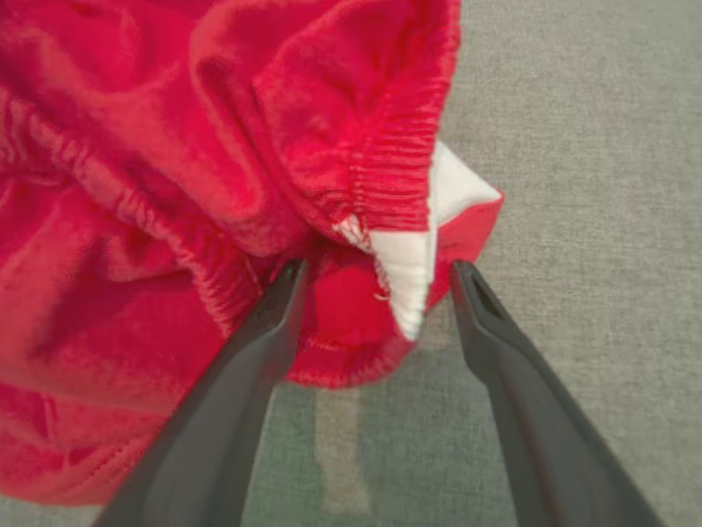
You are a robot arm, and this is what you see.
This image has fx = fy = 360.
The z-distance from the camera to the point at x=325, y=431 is 10.7 centimetres.
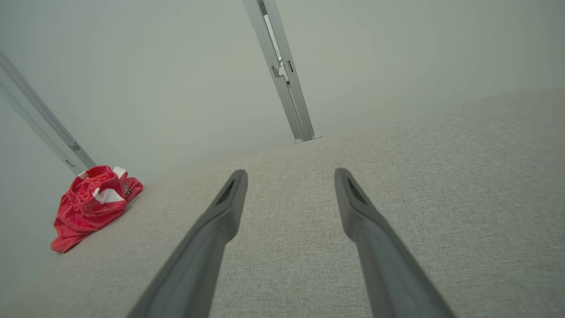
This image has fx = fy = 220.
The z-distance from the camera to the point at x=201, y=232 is 7.3 centimetres.
